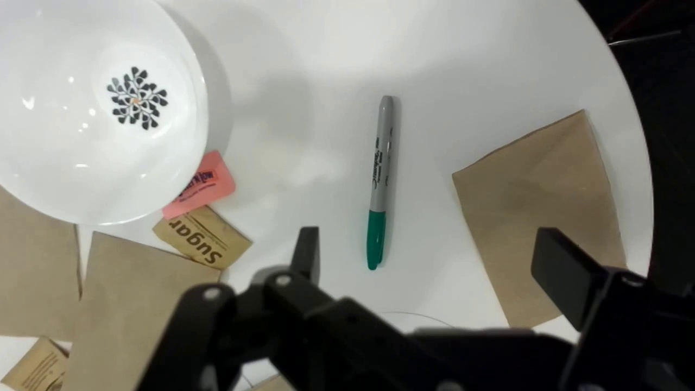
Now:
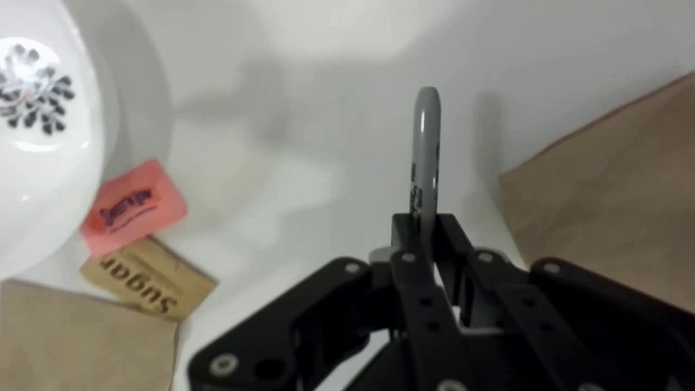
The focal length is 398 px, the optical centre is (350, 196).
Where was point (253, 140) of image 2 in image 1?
[286, 141]
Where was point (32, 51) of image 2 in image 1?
[143, 71]
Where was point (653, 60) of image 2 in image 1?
[555, 101]
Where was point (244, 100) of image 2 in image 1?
[282, 112]
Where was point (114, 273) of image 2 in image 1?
[178, 232]
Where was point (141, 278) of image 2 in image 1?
[198, 236]
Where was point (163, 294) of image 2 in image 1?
[212, 249]
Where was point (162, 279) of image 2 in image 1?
[213, 238]
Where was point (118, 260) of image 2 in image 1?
[182, 222]
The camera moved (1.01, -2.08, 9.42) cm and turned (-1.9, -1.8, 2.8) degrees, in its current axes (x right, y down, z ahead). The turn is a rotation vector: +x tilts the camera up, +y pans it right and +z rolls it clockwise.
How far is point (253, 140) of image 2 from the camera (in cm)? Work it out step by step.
Same point in image 1: (286, 141)
Lens distortion: small
Corrected for the turn = (286, 141) rotated by (1.9, 1.8, -2.8) degrees = (296, 131)
Shift in x = 296 − 253 = 43 px
Pixels from centre = 296 − 350 = -54 px
Depth = (focal length × move right − pixels from centre × move ahead) / shift = (398 × 1.01 − (-54) × 9.42) / 43 = (401.98 − (-508.68)) / 43 = 910.66 / 43 = 21.2 cm
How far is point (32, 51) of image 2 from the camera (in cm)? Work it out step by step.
Same point in image 1: (143, 71)
Lens distortion: small
Corrected for the turn = (143, 71) rotated by (1.9, 1.8, -2.8) degrees = (150, 68)
Shift in x = 150 − 32 = 118 px
Pixels from centre = 150 − 350 = -200 px
Depth = (focal length × move right − pixels from centre × move ahead) / shift = (398 × 1.01 − (-200) × 9.42) / 118 = (401.98 − (-1884)) / 118 = 2285.98 / 118 = 19.4 cm
